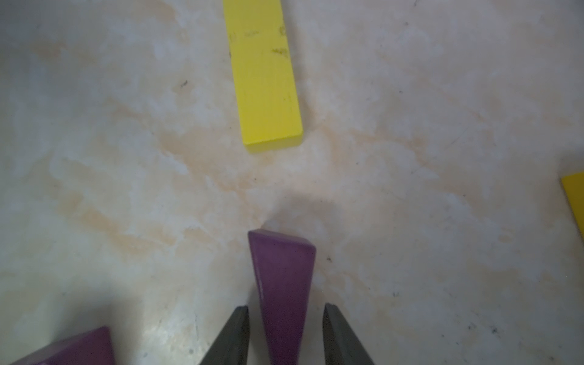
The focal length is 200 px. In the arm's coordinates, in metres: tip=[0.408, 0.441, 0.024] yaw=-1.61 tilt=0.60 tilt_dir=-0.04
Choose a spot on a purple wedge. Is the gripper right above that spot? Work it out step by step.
Purple wedge: pixel (283, 277)
Spot straight below the gripper: (289, 310)
Error right in the image: about -0.003 m
Error up in the image: about 0.019 m
Image right, in the arm's axes = (cos(yaw), sin(yaw)) = (cos(-1.61), sin(-1.61)) = (-0.039, -0.999)
Image up, in the arm's axes = (-sin(yaw), cos(yaw)) = (0.999, -0.039)
Move = error right * image right + error up * image up = -0.003 * (-0.039, -0.999) + 0.019 * (0.999, -0.039) = (0.019, 0.002) m
New position = tip + move = (0.408, 0.441) + (0.019, 0.002) = (0.427, 0.443) m
Length of the move = sqrt(0.019^2 + 0.002^2) = 0.019 m
Lined up (within 0.02 m)? 0.019 < 0.02, so yes
